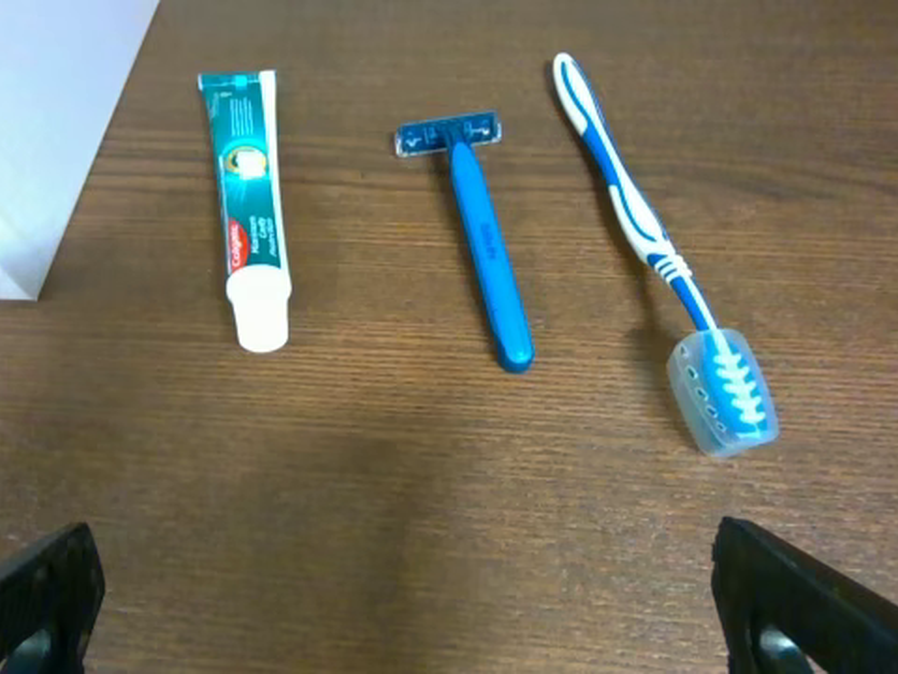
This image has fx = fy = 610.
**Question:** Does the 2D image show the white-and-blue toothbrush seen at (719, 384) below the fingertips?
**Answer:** no

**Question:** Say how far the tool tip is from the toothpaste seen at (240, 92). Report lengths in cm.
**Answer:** 22.8 centimeters

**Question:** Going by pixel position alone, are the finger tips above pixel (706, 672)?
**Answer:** yes

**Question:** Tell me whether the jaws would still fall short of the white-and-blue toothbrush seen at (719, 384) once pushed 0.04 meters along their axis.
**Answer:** yes

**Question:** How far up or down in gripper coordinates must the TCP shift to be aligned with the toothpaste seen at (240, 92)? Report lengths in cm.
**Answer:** up by 5.8 centimeters

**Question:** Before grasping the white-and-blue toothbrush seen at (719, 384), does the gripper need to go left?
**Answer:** no

